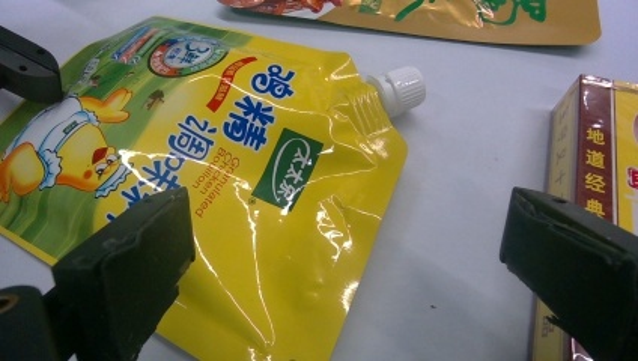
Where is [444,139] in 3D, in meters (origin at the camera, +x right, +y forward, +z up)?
(0.061, 0.158, 0.020)

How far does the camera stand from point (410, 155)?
0.510 ft

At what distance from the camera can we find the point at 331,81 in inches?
5.98

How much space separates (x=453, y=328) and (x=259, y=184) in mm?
91

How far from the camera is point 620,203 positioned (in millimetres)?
109

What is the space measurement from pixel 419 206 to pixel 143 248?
109 mm

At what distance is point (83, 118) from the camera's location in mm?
154

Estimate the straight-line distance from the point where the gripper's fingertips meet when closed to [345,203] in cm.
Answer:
2.0

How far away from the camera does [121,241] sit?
0.063 metres

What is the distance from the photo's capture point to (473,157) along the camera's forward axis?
152 mm

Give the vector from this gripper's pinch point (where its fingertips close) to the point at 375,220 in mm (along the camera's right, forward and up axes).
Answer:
(14, 19, -10)

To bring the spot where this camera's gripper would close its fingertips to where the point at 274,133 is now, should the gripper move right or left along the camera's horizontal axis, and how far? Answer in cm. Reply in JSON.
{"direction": "left", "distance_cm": 2.8}

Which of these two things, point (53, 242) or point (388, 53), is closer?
point (53, 242)

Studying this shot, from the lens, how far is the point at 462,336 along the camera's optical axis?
114mm

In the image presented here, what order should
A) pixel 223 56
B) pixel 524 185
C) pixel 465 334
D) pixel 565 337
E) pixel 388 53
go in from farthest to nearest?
pixel 388 53
pixel 223 56
pixel 524 185
pixel 465 334
pixel 565 337

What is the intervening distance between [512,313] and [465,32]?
15.6cm

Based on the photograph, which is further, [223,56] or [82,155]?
[223,56]

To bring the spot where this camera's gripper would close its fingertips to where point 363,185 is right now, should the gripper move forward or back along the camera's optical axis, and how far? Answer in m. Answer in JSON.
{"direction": "forward", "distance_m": 0.024}

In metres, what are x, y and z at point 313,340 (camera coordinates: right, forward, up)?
(-0.002, 0.111, -0.055)

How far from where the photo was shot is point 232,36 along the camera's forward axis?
188 millimetres

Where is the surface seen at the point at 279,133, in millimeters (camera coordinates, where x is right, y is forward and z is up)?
(-17, 142, 20)

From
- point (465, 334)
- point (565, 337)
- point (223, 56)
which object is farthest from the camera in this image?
point (223, 56)

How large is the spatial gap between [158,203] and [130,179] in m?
0.071

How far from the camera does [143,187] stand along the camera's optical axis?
0.133 m

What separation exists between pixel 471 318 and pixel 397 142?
0.076 meters

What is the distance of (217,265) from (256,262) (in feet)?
0.047

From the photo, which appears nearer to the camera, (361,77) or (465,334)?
(465,334)
